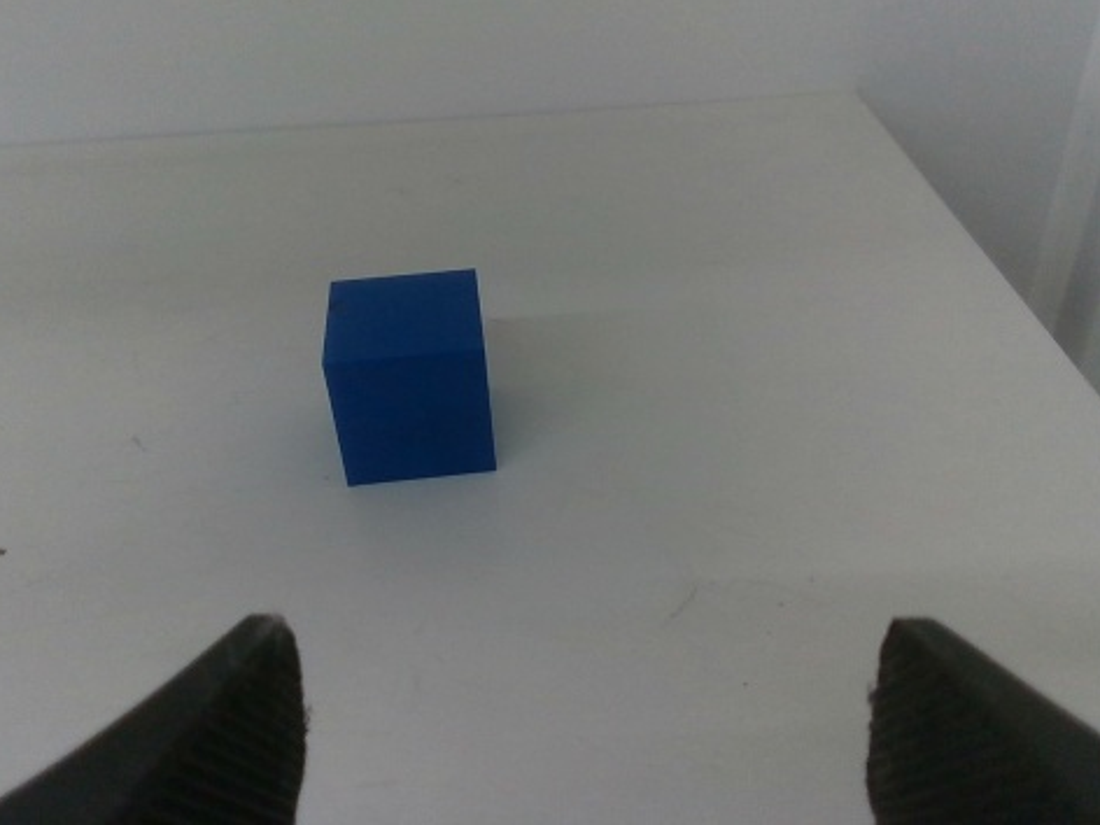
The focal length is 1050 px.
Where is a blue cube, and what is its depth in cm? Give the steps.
Pixel: (409, 376)
Edges: (395, 275), (416, 479)
Size in pixels = sqrt((416 - 395)^2 + (479 - 275)^2) = 205 px
Physical size: about 7.0 cm
Depth = focal length * physical size / size in pixels = 1050 * 7.0 / 205 = 35.9 cm
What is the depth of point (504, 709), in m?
0.278
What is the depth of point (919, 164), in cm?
64.9
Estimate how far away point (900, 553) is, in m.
0.316
